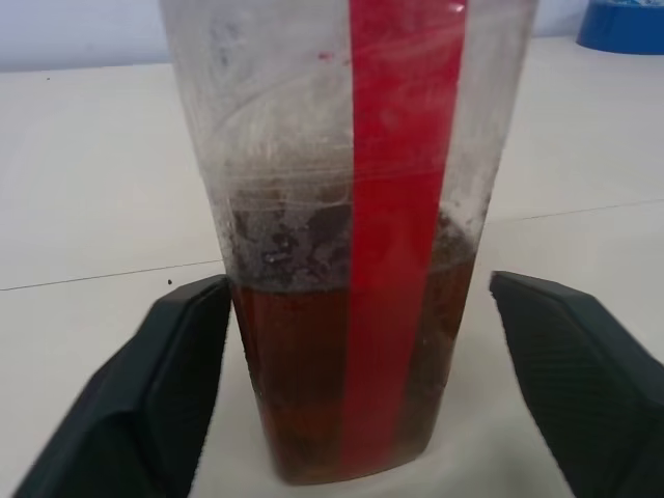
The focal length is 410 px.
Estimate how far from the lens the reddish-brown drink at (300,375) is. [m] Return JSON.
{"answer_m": 0.08}
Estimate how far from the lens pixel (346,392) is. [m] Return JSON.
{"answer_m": 0.08}
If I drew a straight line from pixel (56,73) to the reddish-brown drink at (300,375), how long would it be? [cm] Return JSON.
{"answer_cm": 47}
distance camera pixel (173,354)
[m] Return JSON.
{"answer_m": 0.06}
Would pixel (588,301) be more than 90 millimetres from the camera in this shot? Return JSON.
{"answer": false}
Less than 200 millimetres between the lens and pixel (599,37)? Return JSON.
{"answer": false}
